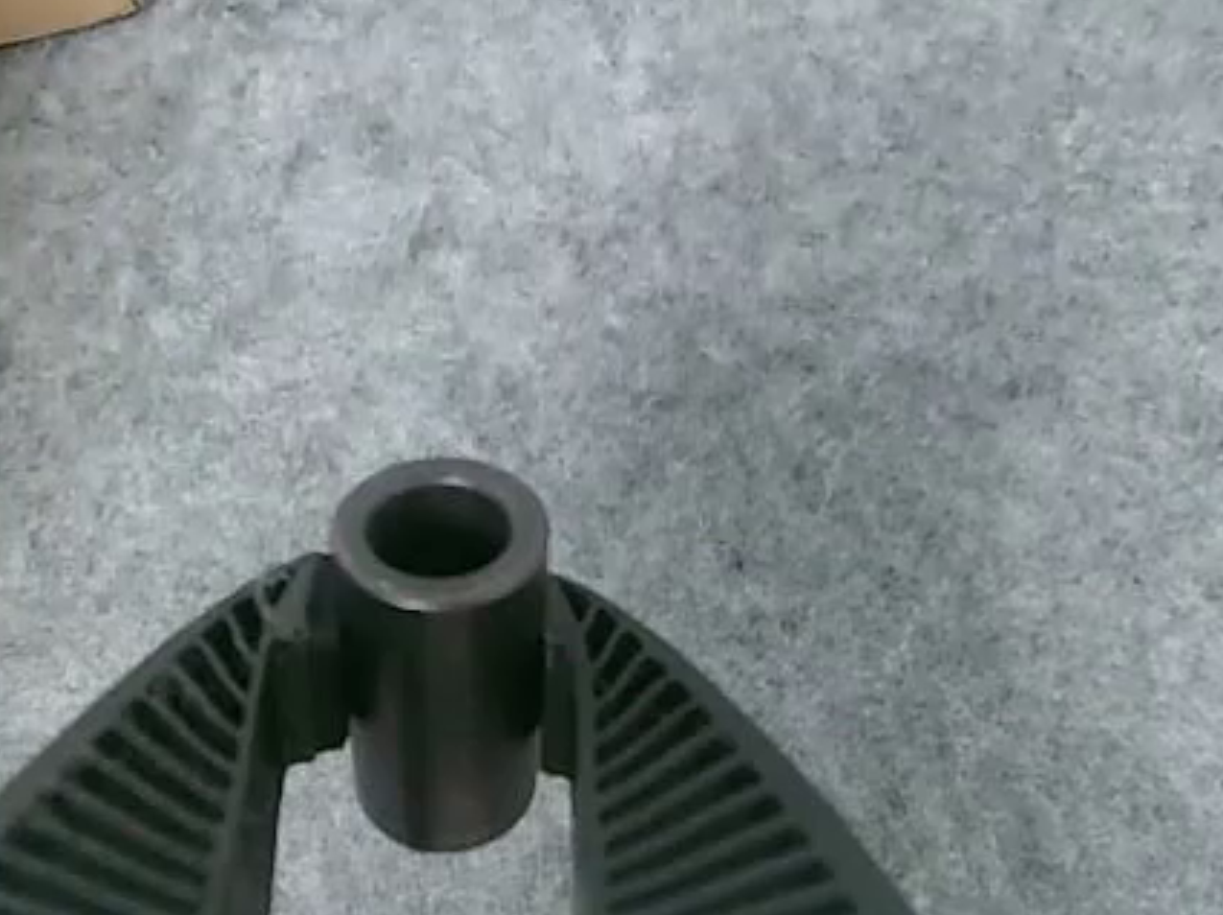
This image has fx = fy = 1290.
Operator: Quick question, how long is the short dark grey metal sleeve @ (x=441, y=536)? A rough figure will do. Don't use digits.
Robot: Four centimetres.
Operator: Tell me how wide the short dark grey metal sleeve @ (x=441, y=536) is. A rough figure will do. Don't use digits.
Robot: Two centimetres.
